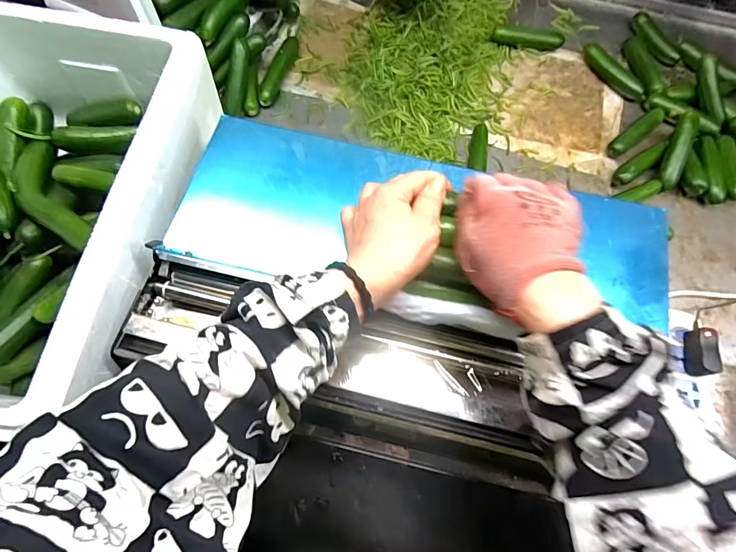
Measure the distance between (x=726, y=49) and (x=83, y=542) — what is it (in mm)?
1131

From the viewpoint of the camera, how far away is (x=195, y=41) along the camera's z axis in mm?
460

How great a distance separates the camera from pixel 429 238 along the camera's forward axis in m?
0.313

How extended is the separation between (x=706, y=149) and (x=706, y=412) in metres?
0.398

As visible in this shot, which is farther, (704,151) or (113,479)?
(704,151)

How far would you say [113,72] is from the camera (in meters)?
0.500

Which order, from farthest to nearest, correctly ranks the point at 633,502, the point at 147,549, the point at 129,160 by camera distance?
the point at 129,160, the point at 633,502, the point at 147,549

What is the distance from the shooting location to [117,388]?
22.9cm

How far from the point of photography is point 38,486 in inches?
7.21

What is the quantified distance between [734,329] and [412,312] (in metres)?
0.515

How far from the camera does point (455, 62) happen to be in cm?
67.1

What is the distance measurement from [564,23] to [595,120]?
0.698 feet

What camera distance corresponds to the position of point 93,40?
1.484 ft

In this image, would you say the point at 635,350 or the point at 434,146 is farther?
the point at 434,146

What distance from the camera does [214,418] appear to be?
0.240 meters

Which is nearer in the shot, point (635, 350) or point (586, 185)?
point (635, 350)

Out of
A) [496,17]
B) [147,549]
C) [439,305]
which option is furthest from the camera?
[496,17]

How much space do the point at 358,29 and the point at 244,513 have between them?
74.9cm

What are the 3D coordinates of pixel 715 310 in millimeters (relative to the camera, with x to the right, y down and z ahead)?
(488, 49, 564)

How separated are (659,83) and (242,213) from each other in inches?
28.03

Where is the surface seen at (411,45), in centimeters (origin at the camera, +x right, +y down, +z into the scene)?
(7.3, -38.7, 67.7)

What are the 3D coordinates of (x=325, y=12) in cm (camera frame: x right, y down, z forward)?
(-7.8, -48.1, 73.6)

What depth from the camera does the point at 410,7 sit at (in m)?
0.712
